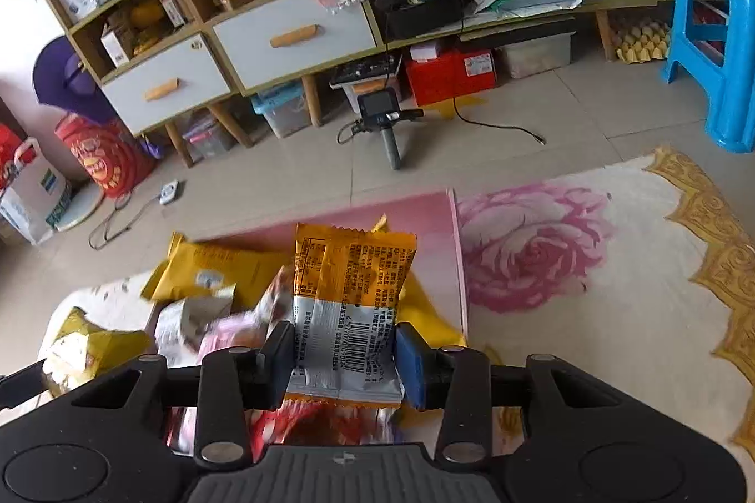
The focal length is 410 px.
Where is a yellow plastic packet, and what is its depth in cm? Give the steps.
Position in the image: (345, 297)
Edge pixels: (294, 310), (394, 319)
Span in pixels = √((394 − 294)² + (319 − 310)²) = 100 px
Real span ≈ 3.2 cm
Distance from the camera = focal length × real span ÷ span in pixels = 410 × 3.2 ÷ 100 = 13.1 cm
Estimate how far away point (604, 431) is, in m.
0.05
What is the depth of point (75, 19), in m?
0.87
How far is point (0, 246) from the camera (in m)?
1.61
